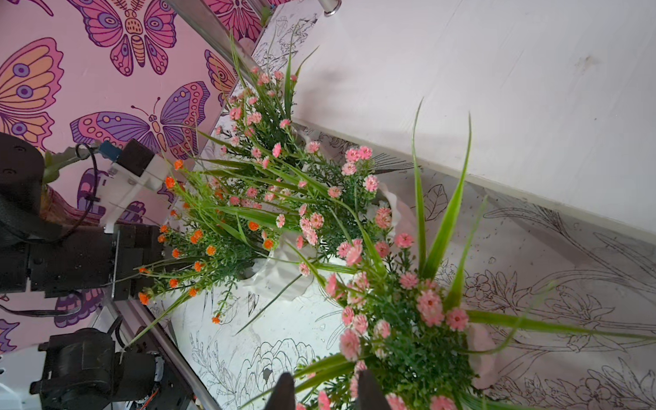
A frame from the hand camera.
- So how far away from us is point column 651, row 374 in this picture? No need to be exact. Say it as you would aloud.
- twenty centimetres
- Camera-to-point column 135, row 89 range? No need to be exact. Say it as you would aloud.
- sixty-three centimetres
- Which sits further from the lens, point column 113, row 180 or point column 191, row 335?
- point column 191, row 335
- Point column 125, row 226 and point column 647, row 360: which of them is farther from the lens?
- point column 125, row 226
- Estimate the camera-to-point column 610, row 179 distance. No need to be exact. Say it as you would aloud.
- twenty centimetres
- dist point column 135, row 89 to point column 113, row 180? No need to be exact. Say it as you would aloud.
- forty-four centimetres
